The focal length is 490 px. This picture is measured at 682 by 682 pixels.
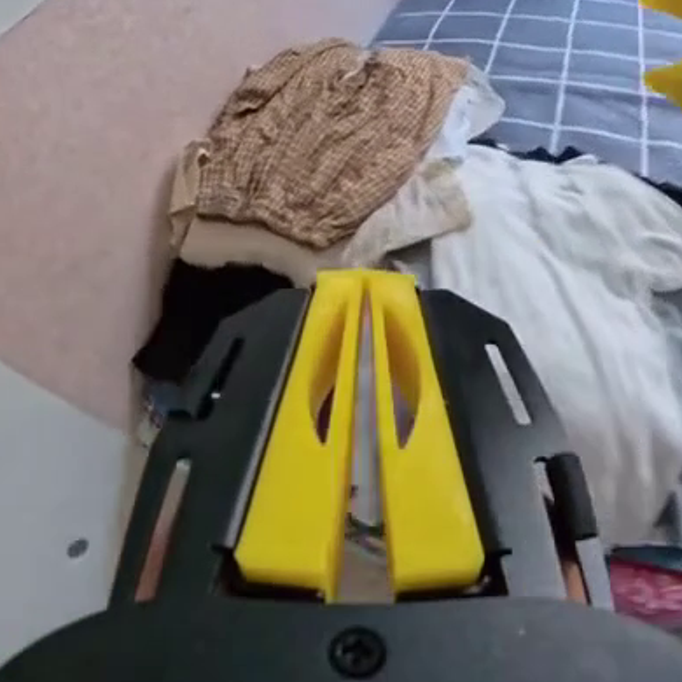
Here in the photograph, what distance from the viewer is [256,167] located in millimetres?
768

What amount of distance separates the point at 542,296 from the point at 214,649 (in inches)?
22.59

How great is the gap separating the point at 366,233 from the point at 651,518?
53.4 centimetres

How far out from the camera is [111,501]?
2.806ft

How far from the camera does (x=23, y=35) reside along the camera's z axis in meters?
0.464

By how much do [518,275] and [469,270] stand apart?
0.062 meters

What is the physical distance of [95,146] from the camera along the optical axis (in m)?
0.638

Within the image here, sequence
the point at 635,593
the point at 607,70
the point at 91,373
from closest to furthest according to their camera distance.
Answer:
the point at 635,593 < the point at 91,373 < the point at 607,70

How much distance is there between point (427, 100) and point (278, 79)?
0.965ft

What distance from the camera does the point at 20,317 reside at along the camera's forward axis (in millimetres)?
600

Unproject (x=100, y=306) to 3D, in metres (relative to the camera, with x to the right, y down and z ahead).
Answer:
(-0.388, -0.047, 0.740)

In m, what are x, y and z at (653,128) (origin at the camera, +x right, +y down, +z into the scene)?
(0.687, -0.448, 0.873)

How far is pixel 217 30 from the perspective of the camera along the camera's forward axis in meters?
0.781

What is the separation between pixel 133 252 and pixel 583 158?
2.589 ft

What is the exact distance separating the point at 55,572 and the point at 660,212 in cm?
114.4

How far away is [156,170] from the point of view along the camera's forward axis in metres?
0.772

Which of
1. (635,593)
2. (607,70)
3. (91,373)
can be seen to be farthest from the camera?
(607,70)

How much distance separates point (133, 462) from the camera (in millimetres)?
887

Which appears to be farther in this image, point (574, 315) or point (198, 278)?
point (198, 278)

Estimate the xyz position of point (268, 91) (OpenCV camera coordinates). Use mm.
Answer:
(-142, -466, 843)

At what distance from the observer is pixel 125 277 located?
77.5 centimetres

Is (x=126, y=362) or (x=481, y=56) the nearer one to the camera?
(x=126, y=362)
